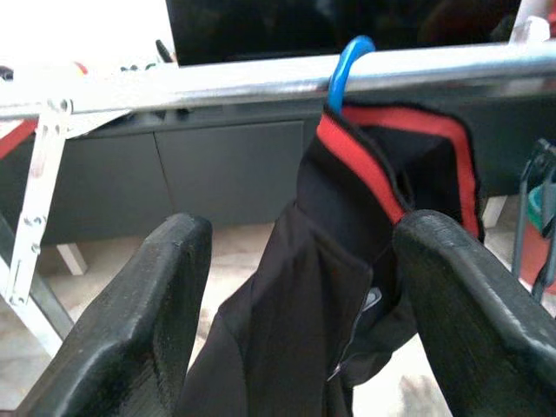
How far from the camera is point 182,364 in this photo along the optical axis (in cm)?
7.6

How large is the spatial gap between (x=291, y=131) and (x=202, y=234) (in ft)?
2.727

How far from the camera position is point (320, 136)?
0.713ft

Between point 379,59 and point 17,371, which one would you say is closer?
point 379,59

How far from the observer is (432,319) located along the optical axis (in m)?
0.079

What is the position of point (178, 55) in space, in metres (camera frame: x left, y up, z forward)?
(0.301, 0.447, 1.037)

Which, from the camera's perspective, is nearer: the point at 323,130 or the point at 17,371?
the point at 323,130

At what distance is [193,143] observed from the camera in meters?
0.888

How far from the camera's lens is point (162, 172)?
924 mm

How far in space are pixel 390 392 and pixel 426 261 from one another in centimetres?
94.0

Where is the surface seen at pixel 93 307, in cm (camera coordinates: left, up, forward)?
(3.3, -1.8, 6.2)

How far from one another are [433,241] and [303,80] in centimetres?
16.0

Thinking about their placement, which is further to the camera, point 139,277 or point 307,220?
point 307,220

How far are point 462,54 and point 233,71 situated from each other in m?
0.139

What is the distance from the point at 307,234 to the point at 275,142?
71.4cm

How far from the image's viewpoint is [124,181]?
0.923 meters

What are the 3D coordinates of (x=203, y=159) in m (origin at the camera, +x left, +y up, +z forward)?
(0.199, 0.122, 0.914)

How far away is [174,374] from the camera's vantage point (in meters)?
0.069

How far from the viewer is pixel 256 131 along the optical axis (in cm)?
88.5

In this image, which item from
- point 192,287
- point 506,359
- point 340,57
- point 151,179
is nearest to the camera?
point 506,359

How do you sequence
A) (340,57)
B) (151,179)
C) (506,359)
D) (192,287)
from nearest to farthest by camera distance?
(506,359), (192,287), (340,57), (151,179)

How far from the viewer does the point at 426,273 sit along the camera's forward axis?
0.081 metres

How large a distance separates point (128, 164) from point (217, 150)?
9.14 inches
